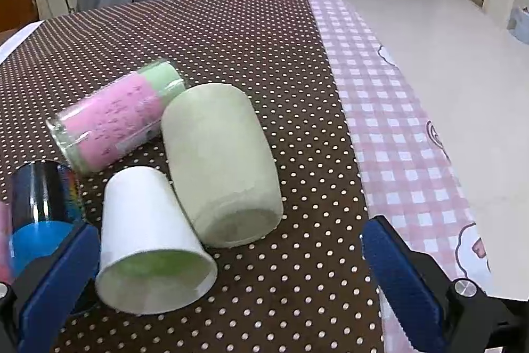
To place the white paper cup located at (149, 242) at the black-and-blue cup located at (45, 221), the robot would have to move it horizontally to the left in the image.
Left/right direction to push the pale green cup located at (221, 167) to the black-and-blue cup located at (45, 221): left.
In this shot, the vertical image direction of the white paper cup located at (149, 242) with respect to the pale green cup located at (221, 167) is down.
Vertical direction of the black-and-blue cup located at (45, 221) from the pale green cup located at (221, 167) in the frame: down
